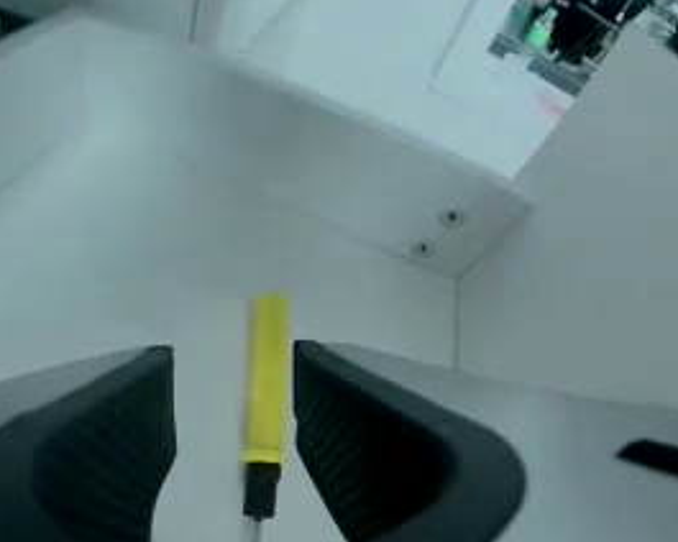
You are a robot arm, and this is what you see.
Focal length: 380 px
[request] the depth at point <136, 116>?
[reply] 209 millimetres
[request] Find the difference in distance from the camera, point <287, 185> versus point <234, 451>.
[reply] 70 millimetres
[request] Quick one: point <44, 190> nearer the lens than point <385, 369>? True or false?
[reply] false
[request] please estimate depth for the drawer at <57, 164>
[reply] 188 millimetres
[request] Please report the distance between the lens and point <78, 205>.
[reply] 184 millimetres
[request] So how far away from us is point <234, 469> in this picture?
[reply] 164 millimetres
